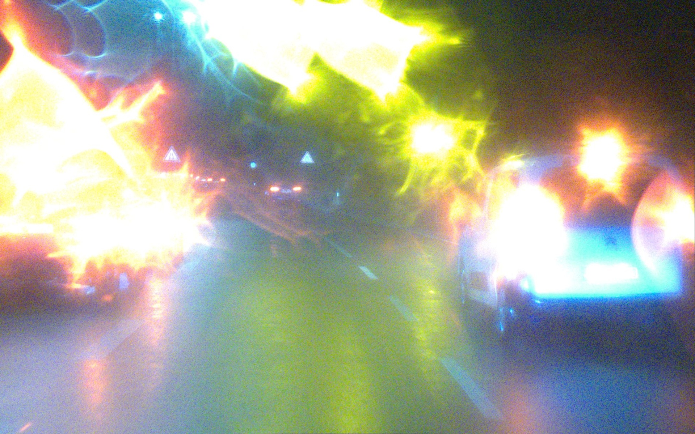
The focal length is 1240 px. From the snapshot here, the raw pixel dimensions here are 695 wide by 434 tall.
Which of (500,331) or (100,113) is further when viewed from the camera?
(100,113)

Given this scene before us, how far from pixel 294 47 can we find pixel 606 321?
2920cm

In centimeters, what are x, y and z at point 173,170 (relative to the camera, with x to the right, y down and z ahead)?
(-805, -198, 5836)

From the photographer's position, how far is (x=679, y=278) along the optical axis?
1097cm

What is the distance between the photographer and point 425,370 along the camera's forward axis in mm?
10514

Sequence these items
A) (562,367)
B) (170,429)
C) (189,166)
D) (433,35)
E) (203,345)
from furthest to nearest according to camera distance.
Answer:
(189,166), (433,35), (203,345), (562,367), (170,429)

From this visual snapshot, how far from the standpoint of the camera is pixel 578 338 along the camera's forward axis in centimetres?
1091

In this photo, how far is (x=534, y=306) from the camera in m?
10.9

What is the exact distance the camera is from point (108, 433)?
24.6ft

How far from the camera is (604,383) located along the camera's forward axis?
1084 cm

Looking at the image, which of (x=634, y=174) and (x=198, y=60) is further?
(x=198, y=60)

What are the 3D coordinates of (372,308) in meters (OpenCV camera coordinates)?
(0.34, 1.21, 15.67)

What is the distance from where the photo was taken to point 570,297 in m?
10.9

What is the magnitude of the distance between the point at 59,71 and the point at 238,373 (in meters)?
20.6

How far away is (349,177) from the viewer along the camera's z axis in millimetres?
77420

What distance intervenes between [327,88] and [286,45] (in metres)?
38.1

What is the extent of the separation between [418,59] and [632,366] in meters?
41.8

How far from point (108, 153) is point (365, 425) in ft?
73.9

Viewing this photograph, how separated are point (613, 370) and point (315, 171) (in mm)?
66939

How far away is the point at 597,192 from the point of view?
1096 cm

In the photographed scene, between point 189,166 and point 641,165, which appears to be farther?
point 189,166

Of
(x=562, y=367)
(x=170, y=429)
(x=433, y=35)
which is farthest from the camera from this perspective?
(x=433, y=35)

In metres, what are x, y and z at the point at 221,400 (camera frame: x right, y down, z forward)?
(-0.87, 1.32, 8.74)
